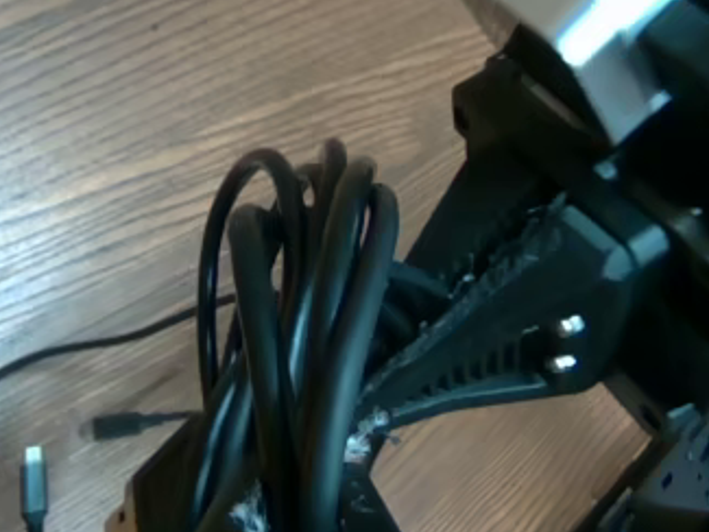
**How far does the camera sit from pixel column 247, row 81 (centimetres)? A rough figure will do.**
45

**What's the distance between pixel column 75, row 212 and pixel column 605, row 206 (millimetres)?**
298

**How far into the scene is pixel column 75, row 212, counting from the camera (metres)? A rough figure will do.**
0.38

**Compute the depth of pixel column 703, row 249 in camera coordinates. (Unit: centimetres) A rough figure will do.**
16

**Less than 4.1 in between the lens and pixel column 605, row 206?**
no

